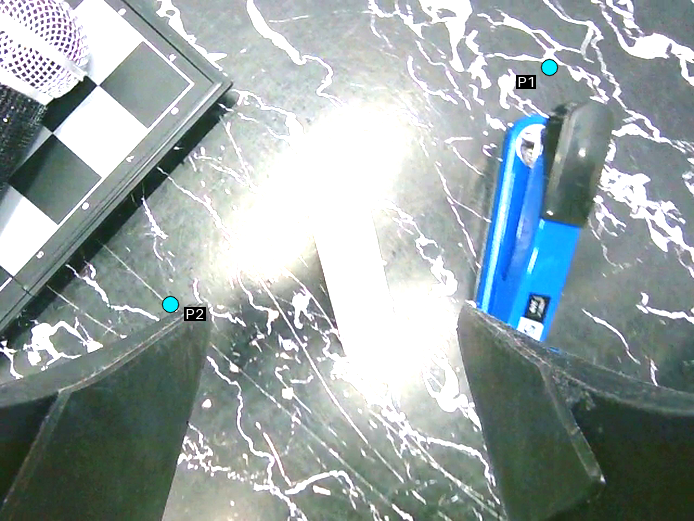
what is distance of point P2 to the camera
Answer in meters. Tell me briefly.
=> The camera sees point P2 at a depth of 0.253 m.
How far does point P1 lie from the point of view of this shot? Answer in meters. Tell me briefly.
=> Relative to the camera, point P1 sits at a depth of 0.272 m.
